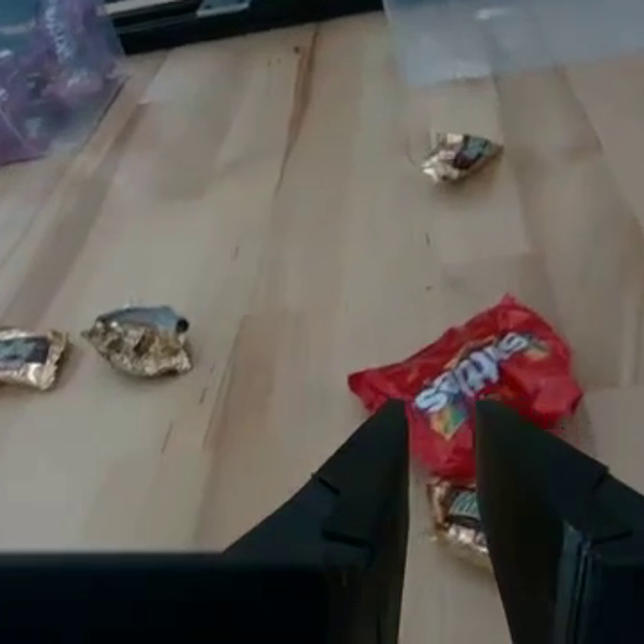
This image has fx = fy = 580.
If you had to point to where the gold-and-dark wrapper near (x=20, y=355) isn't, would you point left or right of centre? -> right
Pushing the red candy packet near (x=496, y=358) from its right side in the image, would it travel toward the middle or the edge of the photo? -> the middle
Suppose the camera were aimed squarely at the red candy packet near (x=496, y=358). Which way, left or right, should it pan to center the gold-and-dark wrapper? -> left
